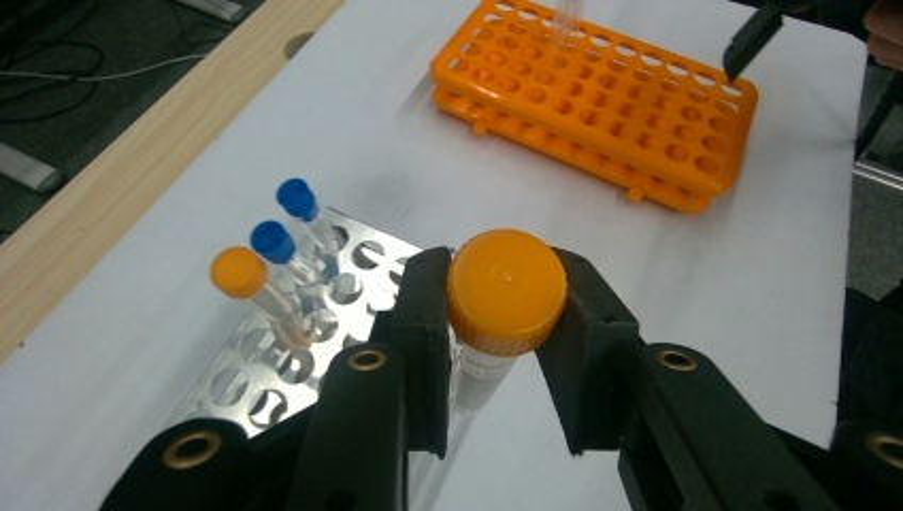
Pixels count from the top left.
Question: camera to the orange-capped tube at (239,275) distance pls
In cm, please. Format: JSON
Answer: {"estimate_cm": 19.3}

Question: Camera-to-orange rack range? In cm, please. Format: JSON
Answer: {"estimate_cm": 35.8}

Question: Would a 4 centimetres slot accommodate the orange cap at (505,286) widthwise? Format: JSON
Answer: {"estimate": true}

